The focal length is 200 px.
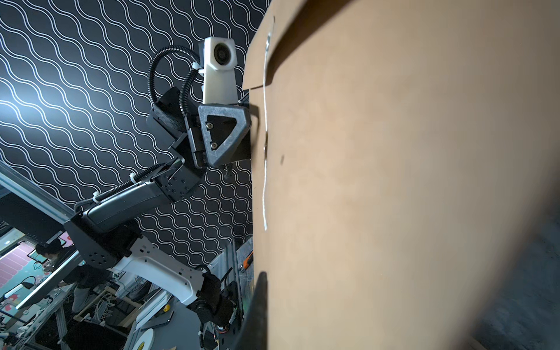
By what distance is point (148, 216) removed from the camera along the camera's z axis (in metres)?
0.725

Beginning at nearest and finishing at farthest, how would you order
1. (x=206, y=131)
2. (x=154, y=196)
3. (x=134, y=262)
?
1. (x=206, y=131)
2. (x=154, y=196)
3. (x=134, y=262)

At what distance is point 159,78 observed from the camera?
616 mm

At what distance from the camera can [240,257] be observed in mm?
747

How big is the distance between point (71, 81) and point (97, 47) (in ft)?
0.386

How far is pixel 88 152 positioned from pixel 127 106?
183mm

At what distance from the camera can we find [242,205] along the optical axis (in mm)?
816

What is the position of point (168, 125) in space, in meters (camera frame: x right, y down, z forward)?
(-0.151, -0.062, 0.287)

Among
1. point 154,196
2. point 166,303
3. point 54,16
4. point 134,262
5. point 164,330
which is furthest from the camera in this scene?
point 166,303

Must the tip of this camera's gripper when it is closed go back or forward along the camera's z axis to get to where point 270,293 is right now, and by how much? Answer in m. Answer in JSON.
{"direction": "back", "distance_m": 0.027}

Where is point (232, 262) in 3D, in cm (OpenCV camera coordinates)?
(-14.7, 32.5, 74.7)

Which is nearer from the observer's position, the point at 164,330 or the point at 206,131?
the point at 206,131

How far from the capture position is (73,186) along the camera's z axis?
62.0cm

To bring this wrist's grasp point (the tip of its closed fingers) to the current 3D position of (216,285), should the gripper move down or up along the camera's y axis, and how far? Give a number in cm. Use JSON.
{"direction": "down", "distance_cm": 24.0}

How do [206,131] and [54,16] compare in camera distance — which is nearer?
[206,131]

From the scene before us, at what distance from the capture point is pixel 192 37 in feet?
2.014

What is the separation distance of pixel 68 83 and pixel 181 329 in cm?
79.4

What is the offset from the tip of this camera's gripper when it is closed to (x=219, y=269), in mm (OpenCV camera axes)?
(-204, 311, 673)

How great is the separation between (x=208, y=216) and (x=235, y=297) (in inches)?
11.89

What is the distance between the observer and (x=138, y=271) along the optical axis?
1.377ft

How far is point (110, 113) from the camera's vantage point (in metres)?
0.601

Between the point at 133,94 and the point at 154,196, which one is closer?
the point at 154,196

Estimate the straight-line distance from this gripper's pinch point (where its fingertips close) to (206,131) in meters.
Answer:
0.197

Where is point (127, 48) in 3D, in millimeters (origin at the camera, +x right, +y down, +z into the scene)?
(-423, -337, 574)

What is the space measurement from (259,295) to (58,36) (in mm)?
823

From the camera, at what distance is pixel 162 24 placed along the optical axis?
584mm

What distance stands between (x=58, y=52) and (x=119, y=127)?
0.720 ft
